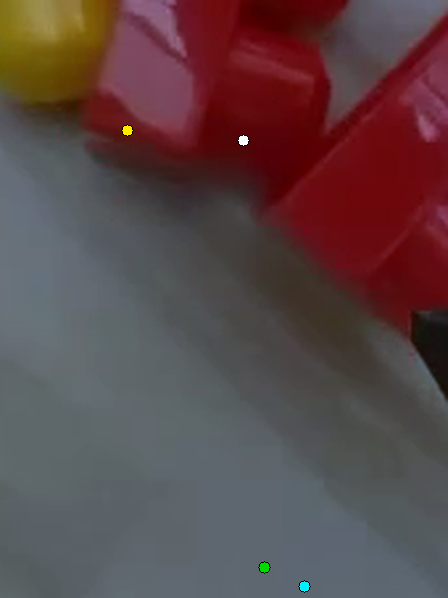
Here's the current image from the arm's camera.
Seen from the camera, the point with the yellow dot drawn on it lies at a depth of 5.5 in.
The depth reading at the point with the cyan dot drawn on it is 6.5 in.
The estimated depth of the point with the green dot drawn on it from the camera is 6.5 in.
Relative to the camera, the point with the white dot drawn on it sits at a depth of 5.7 in.
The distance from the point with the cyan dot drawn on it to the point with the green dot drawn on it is 0.3 in.
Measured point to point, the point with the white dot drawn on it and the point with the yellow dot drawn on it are 0.8 in apart.
